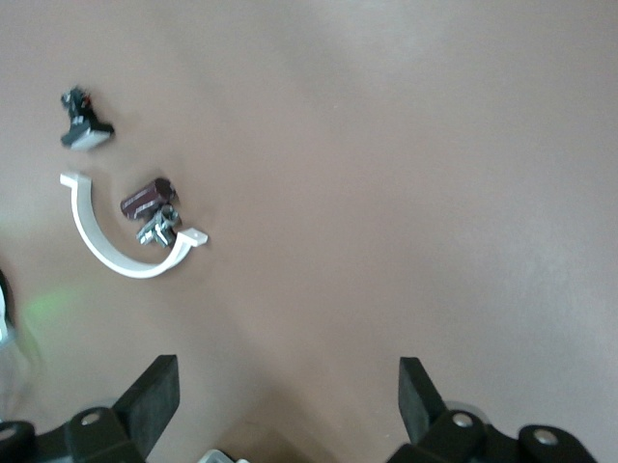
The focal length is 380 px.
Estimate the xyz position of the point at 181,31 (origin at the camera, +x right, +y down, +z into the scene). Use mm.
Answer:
(-134, -209, 379)

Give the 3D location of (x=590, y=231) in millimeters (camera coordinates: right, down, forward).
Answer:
(246, -4, 328)

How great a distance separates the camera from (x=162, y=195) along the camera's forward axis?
1.376 ft

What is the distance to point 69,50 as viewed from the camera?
0.42m

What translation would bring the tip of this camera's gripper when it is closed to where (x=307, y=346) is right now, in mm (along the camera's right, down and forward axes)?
(5, 71, 284)

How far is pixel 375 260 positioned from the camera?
393 millimetres

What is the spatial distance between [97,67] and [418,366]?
46.3cm

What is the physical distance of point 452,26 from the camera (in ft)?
1.02

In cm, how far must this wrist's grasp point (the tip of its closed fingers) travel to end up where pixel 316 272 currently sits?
25.3

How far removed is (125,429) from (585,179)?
1.220 ft

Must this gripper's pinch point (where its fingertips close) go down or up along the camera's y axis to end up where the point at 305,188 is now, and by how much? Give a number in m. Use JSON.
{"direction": "up", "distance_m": 0.111}

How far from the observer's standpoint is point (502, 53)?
30.8 centimetres

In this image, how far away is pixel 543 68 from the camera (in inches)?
11.95

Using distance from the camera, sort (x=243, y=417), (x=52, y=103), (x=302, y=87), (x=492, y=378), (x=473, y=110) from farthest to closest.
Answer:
(x=243, y=417) → (x=52, y=103) → (x=492, y=378) → (x=302, y=87) → (x=473, y=110)

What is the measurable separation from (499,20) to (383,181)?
16.1 centimetres

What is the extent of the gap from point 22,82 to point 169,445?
542 millimetres

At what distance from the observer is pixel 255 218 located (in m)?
0.42

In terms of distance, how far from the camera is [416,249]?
37.7 centimetres

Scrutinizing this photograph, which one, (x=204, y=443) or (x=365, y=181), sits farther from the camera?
(x=204, y=443)

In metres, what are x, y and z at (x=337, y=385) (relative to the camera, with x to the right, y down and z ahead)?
(0.031, 0.182, 0.453)

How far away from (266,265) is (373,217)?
136 mm

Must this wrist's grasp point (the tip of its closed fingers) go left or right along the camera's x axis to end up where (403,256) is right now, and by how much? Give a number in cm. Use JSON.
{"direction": "right", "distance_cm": 10.3}

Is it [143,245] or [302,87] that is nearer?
[302,87]

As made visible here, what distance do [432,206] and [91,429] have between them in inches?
12.74

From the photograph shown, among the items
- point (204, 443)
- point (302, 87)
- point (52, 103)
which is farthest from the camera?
point (204, 443)

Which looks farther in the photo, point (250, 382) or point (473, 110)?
point (250, 382)

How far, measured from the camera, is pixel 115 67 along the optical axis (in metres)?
0.41
